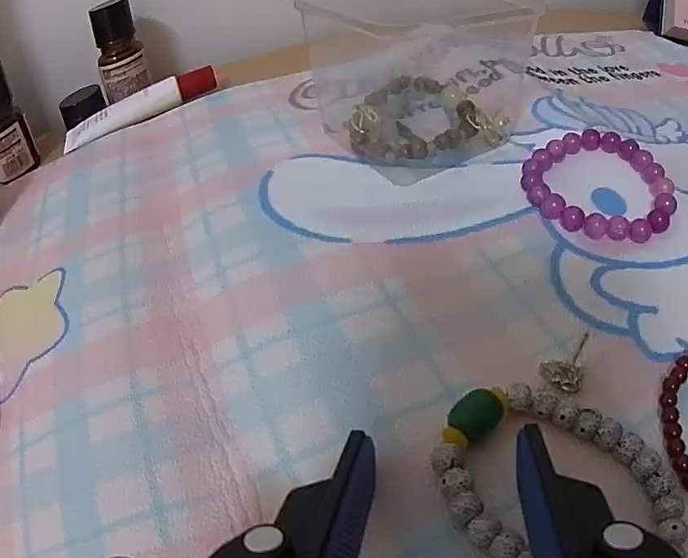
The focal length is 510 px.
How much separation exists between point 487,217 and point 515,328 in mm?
59

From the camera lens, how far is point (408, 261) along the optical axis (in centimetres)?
18.2

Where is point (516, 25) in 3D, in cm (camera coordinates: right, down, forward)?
(6.7, -10.9, 18.5)

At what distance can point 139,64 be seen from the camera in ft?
1.07

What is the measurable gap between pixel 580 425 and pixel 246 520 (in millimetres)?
95

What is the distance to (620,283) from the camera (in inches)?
6.46

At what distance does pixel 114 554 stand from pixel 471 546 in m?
0.10

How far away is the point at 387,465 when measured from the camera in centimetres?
12.7

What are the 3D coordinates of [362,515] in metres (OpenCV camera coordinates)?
(0.002, 0.051, 0.102)

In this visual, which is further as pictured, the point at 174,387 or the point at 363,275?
the point at 363,275

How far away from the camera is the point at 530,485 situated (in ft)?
0.31

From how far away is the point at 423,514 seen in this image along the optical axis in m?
0.12

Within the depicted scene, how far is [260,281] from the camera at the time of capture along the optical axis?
0.598ft

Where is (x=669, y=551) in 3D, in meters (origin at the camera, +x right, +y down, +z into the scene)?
(0.049, 0.042, 0.057)

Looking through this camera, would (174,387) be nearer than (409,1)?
Yes

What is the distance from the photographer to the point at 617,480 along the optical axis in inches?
4.43

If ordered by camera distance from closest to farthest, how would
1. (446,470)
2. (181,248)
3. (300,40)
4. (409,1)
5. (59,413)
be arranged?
1. (446,470)
2. (59,413)
3. (181,248)
4. (409,1)
5. (300,40)

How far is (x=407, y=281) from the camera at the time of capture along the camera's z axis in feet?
0.57

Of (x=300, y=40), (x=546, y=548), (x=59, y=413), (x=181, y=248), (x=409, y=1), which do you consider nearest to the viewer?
(x=546, y=548)

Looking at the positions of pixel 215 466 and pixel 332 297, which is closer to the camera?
pixel 215 466

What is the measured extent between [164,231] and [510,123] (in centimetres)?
17.2

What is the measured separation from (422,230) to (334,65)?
8.6cm

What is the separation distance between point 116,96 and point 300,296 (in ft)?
0.86
